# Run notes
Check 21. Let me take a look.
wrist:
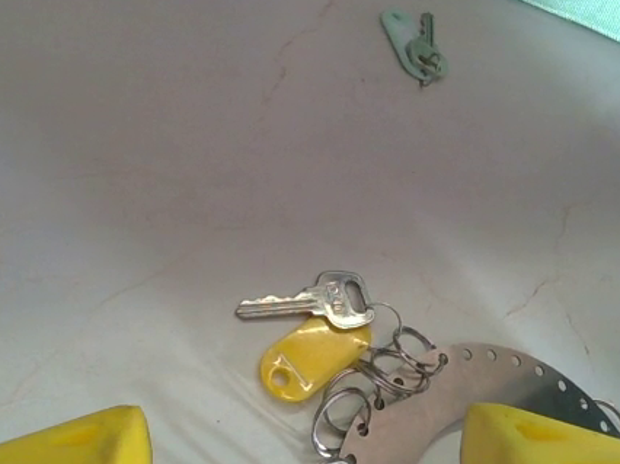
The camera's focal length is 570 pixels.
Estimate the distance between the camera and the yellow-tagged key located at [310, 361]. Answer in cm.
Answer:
20.5 cm
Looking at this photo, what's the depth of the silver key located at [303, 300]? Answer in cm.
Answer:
21.8 cm
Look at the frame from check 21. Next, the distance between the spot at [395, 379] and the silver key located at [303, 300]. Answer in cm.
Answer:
4.5 cm
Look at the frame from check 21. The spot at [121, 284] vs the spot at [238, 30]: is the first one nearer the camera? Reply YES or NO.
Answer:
YES
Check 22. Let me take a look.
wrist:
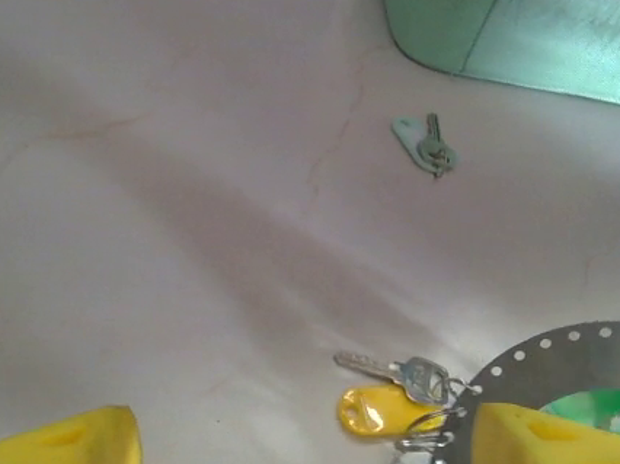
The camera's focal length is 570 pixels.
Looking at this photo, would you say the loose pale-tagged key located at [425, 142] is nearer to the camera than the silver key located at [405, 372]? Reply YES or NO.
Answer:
NO
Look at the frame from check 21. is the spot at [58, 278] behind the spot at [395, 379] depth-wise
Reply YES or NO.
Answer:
NO
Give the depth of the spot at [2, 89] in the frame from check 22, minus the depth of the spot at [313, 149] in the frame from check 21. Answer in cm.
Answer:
6.4 cm
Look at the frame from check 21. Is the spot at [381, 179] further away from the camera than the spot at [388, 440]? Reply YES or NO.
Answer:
YES
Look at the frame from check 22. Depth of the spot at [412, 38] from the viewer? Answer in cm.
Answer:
41.2 cm
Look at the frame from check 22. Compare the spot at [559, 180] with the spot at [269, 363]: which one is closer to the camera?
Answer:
the spot at [269, 363]
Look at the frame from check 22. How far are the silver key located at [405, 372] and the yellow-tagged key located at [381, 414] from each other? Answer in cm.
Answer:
2.5 cm
